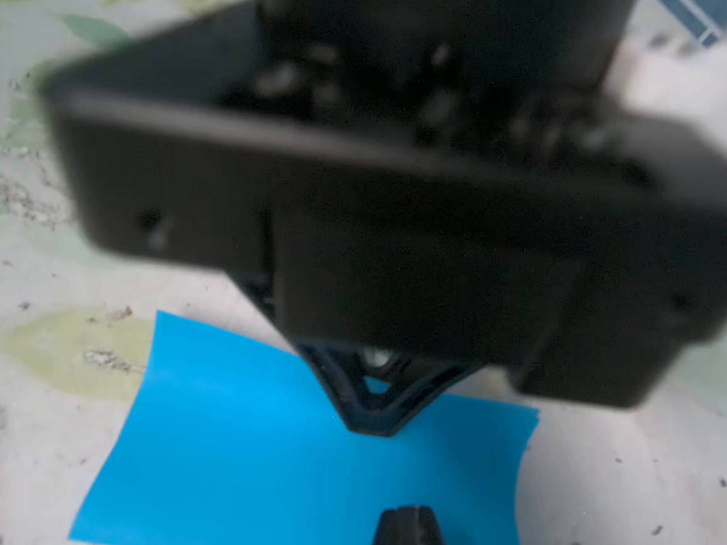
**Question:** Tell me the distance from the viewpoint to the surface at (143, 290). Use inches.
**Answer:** about 5.5 inches

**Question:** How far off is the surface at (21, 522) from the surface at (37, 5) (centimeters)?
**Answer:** about 18.6 centimeters

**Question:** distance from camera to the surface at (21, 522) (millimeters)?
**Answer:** about 105 millimeters

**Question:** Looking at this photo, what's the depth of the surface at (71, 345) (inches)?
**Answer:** about 5.0 inches

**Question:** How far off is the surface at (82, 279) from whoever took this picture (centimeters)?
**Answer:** about 13.7 centimeters

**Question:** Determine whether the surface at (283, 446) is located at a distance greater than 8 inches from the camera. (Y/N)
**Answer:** N

